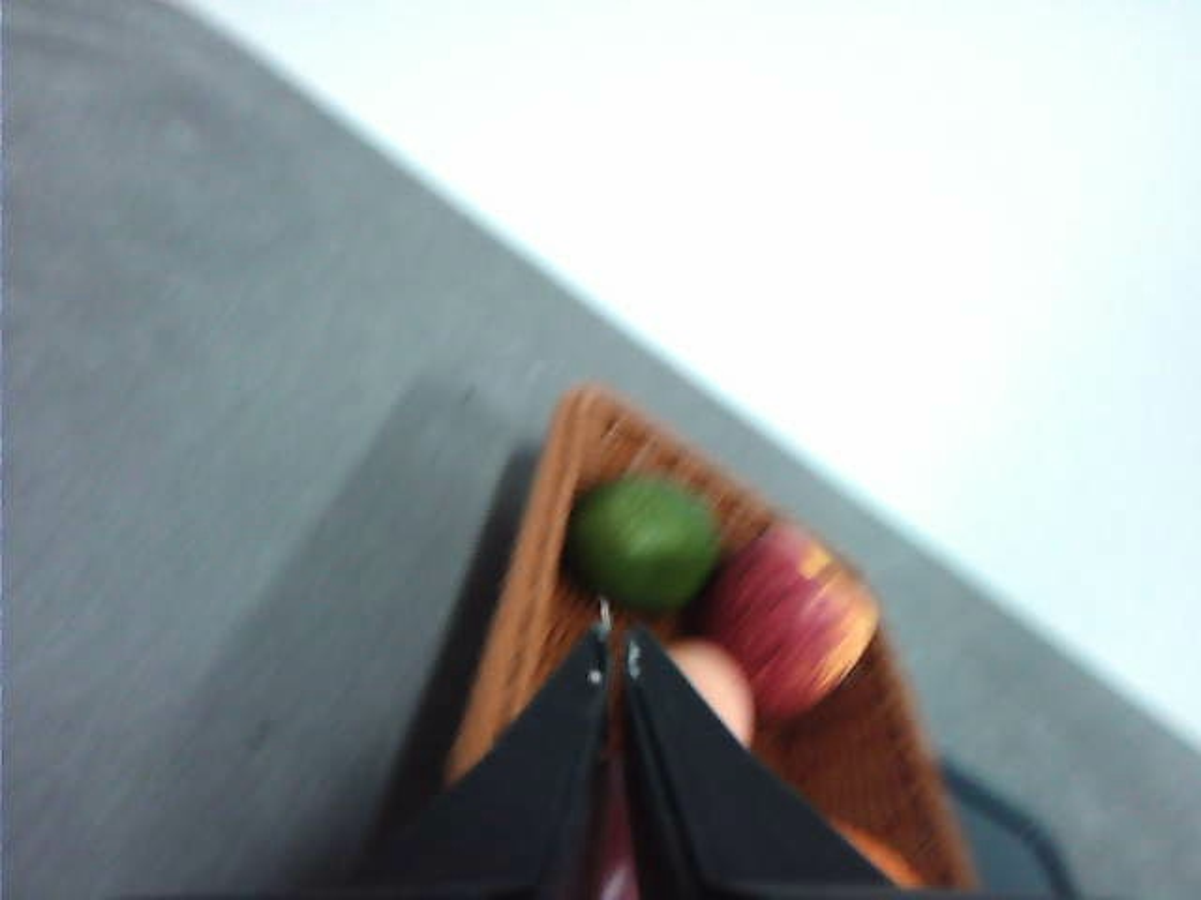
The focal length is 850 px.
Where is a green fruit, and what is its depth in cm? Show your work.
Pixel: (642, 542)
Endpoints: (616, 603), (671, 477)
Size in pixels = √((671 - 616)² + (603 - 477)²) = 137 px
Physical size ≈ 6.0 cm
Distance = focal length · physical size / size in pixels = 850 · 6.0 / 137 = 37.2 cm
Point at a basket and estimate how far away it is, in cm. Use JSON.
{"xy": [545, 580], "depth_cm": 26.8}
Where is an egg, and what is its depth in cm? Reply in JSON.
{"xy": [721, 687], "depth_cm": 32.0}
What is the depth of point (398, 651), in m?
0.299
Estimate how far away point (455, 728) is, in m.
0.289
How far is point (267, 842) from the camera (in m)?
0.223
